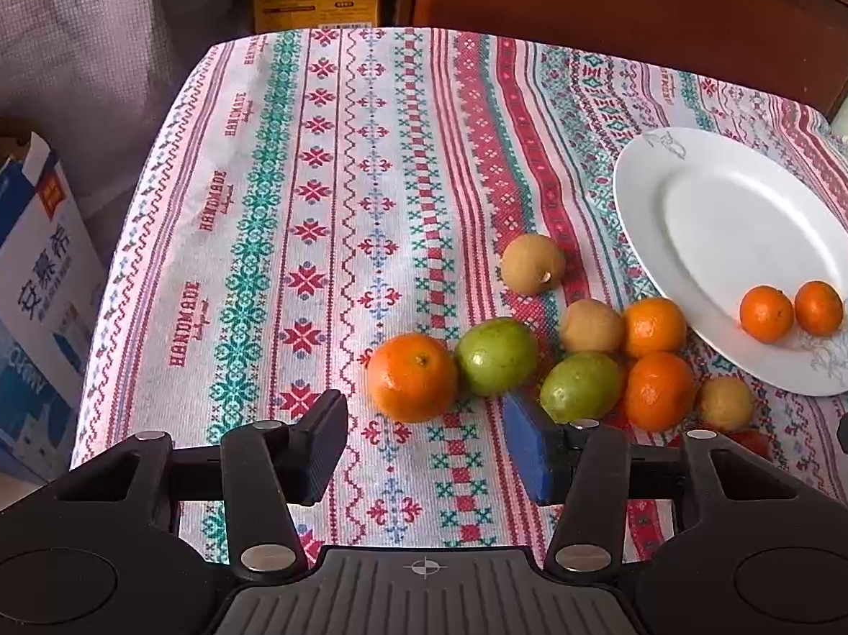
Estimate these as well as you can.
Which of the orange at (412,374) or the brown round fruit at (592,326) would a right-to-left scan of the image pass over second?
the orange
After a horizontal flip of the image, would the brown round fruit at (592,326) sit on the left side of the orange at (412,374)?
yes
